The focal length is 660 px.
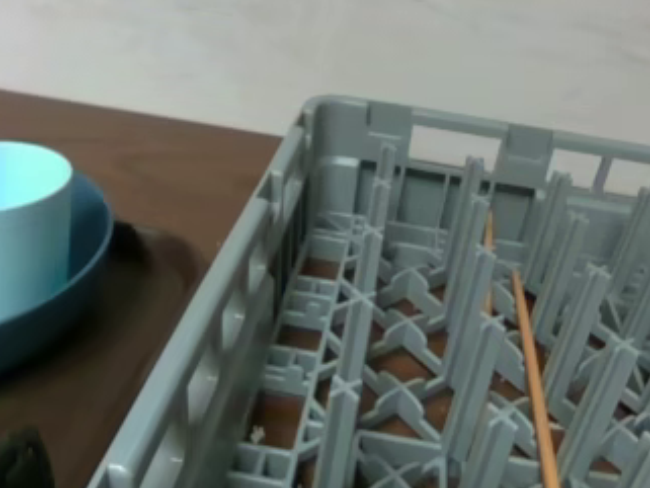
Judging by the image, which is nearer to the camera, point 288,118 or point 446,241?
point 446,241

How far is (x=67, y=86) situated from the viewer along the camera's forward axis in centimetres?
63.4

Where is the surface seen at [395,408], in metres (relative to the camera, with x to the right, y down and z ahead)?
(0.034, 0.078, 0.313)

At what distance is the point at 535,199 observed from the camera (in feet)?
1.425

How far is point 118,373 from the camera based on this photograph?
1.103ft

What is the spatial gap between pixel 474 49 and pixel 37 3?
39.2 centimetres

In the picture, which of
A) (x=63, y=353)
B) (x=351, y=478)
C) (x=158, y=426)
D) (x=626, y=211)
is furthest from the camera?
(x=626, y=211)

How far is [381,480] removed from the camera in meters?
0.275

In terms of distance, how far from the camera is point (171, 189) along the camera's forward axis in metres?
0.513

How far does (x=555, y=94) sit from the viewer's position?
21.90 inches

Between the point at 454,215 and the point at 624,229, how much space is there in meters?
0.111

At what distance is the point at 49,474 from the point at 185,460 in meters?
0.127

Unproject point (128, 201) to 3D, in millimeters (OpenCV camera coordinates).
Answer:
(-144, -31, 491)

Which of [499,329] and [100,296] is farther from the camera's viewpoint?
[100,296]

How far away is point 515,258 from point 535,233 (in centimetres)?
2.1

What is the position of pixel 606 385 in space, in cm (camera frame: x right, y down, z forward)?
(11.3, 5.7, 25.9)

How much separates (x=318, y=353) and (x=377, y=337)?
0.144 feet

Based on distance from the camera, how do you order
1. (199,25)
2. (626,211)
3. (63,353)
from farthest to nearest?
(199,25) → (626,211) → (63,353)

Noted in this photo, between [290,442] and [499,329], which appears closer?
[499,329]

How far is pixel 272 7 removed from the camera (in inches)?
22.19

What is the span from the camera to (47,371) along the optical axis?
332 mm

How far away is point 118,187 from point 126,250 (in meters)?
0.099

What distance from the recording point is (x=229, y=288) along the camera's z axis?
252 millimetres
